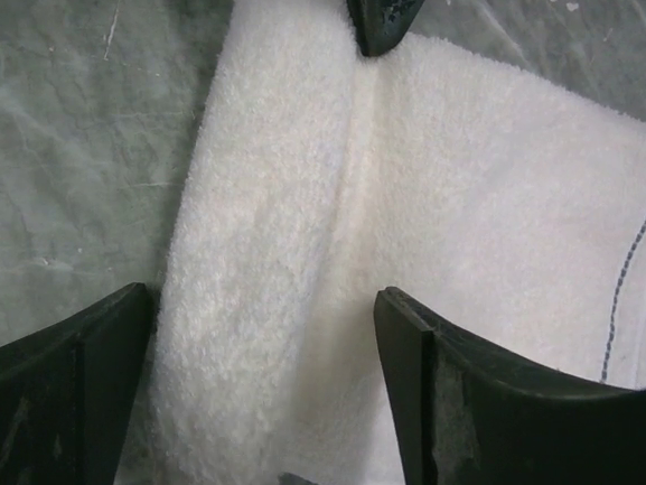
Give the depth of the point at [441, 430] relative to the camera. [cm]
9.1cm.
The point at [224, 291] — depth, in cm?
12.8cm.
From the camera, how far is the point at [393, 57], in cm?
17.2cm.
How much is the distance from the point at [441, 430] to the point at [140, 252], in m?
0.104m.
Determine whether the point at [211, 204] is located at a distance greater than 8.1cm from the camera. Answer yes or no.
Yes.
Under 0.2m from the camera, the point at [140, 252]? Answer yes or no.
Yes.
